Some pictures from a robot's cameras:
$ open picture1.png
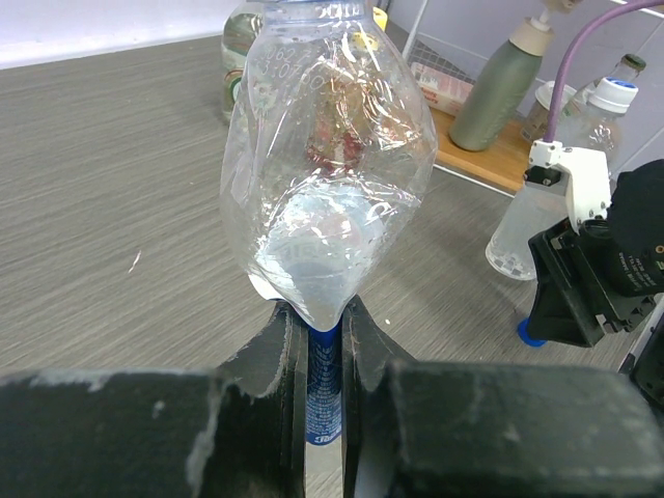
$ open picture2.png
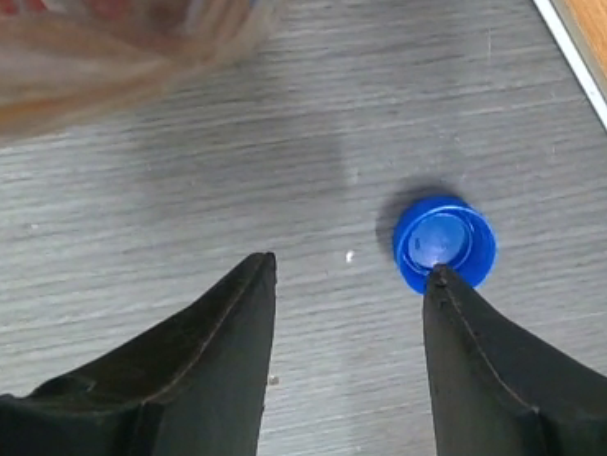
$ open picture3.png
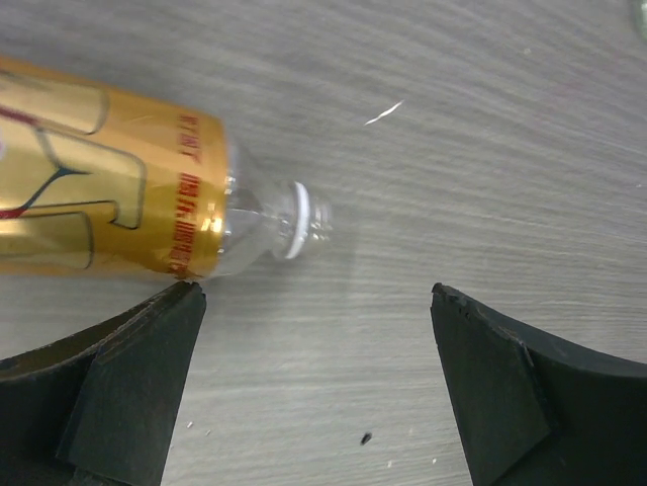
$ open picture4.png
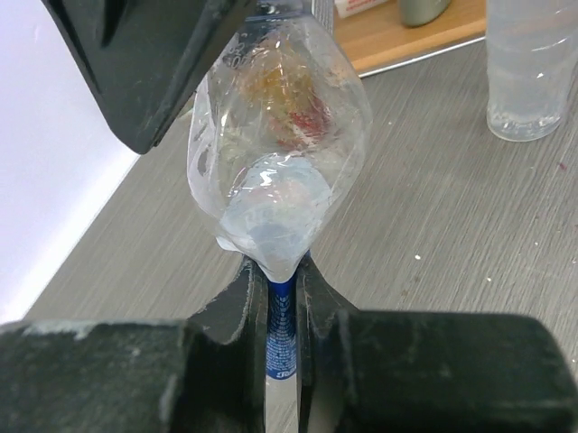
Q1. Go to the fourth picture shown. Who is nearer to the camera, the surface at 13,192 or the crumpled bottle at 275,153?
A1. the crumpled bottle at 275,153

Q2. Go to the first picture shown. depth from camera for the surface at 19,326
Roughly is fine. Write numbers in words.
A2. thirty-one centimetres

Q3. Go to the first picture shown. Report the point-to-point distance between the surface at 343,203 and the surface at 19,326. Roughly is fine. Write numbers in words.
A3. thirty-three centimetres

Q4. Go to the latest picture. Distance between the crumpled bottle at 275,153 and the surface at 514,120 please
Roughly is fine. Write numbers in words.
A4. thirty-two centimetres

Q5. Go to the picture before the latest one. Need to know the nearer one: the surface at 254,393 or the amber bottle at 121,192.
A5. the amber bottle at 121,192

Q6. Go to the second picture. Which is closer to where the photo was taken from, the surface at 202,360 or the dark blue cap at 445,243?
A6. the surface at 202,360

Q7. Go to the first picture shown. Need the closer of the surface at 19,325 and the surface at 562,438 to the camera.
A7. the surface at 562,438

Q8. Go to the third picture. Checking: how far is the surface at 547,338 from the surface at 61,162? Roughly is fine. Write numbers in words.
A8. twelve centimetres

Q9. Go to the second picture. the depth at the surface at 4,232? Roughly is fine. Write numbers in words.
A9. nineteen centimetres

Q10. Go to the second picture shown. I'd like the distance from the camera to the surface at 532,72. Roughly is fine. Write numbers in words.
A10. nineteen centimetres

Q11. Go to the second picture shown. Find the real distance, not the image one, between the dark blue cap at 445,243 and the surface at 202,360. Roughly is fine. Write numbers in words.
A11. thirteen centimetres

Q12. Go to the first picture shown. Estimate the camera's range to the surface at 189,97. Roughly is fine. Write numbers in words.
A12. fifty-three centimetres

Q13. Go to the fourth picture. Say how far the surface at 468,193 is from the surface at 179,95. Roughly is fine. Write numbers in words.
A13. thirty-two centimetres

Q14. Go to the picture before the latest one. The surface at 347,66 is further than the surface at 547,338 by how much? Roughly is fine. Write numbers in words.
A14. ten centimetres

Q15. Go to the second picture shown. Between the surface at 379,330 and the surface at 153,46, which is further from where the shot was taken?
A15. the surface at 379,330

